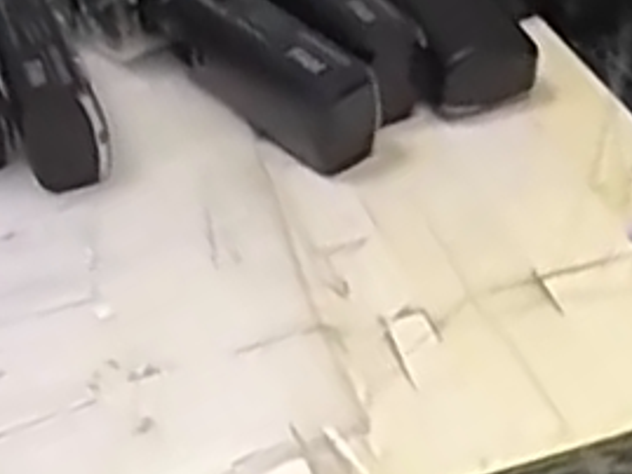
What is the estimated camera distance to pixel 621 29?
0.630 metres

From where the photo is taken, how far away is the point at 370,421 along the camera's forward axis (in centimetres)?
44.3

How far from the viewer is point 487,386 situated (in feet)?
1.491

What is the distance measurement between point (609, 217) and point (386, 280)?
0.088 m

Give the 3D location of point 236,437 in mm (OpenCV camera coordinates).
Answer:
(-25, 63, 433)

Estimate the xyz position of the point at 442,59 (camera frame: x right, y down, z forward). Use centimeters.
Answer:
(5.1, -7.2, 55.8)

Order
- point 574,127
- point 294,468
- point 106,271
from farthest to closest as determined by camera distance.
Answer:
1. point 574,127
2. point 106,271
3. point 294,468

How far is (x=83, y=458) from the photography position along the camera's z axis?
0.429m

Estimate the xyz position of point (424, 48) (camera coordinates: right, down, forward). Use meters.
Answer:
(0.044, -0.077, 0.560)

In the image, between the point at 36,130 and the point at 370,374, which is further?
the point at 36,130

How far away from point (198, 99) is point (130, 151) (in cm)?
4.3

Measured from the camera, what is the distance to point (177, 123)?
58.1 centimetres

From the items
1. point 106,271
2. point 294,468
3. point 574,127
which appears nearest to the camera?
point 294,468

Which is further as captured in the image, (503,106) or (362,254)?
(503,106)

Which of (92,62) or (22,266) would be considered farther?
(92,62)

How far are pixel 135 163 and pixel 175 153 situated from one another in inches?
0.66

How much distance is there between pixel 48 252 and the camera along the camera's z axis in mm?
508

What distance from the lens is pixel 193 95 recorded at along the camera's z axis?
0.590 metres

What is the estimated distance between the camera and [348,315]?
480 millimetres

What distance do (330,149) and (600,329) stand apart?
0.135m

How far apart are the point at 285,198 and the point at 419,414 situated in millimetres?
125

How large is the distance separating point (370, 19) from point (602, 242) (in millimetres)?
139

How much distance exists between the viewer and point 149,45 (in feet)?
2.002
